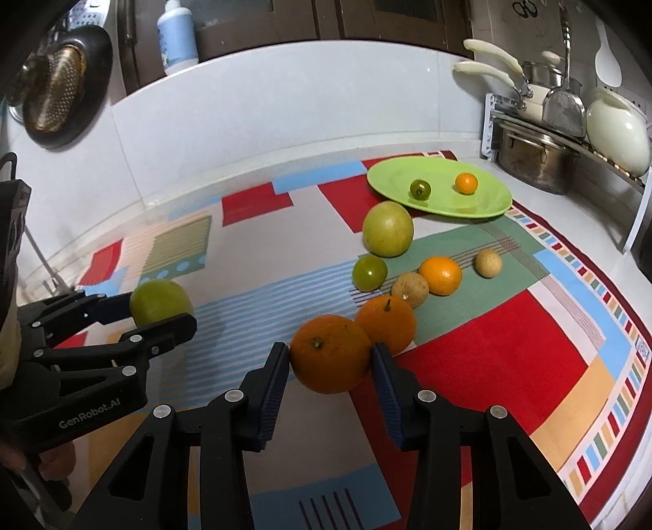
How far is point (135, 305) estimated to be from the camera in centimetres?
12.7

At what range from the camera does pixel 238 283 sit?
0.23 metres

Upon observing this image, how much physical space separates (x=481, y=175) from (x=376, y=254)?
0.28 metres

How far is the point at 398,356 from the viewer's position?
160 mm

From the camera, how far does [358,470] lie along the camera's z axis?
0.11m

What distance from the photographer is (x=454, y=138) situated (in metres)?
0.43

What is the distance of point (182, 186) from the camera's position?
34.9 centimetres

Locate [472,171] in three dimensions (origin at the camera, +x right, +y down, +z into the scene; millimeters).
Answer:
(243, -186, 350)

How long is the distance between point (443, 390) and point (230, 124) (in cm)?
42.7

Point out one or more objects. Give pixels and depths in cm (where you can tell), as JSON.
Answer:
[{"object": "colourful patterned mat", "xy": [509, 347], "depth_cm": 14.8}, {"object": "rack", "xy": [602, 157]}, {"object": "green plate", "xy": [484, 203], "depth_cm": 28.5}]

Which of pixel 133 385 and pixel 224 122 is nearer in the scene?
pixel 133 385

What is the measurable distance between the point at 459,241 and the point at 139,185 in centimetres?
48.4

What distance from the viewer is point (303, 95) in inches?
12.62

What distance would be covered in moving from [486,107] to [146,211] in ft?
2.32

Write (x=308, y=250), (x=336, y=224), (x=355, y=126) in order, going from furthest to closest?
(x=355, y=126)
(x=336, y=224)
(x=308, y=250)

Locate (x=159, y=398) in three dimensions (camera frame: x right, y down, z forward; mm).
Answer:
(-132, 91, 145)

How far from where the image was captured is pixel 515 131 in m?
0.32

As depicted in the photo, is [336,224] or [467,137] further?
[467,137]
